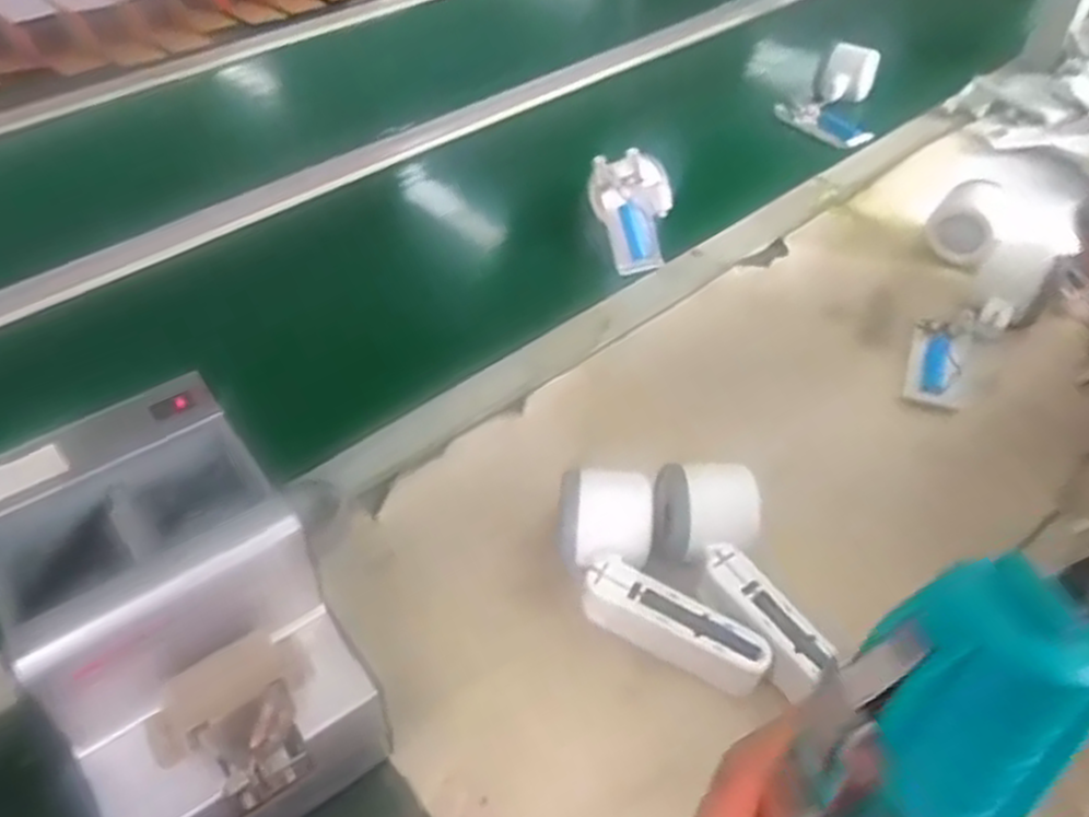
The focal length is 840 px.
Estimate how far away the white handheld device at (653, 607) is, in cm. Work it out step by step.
Opposite edges: (573, 470), (737, 696)
True size ≈ 15.9 cm
Size in pixels = √((737 − 573)² + (696 − 470)²) = 279 px
Distance = focal length × true size ÷ size in pixels = 840 × 15.9 ÷ 279 = 47.9 cm
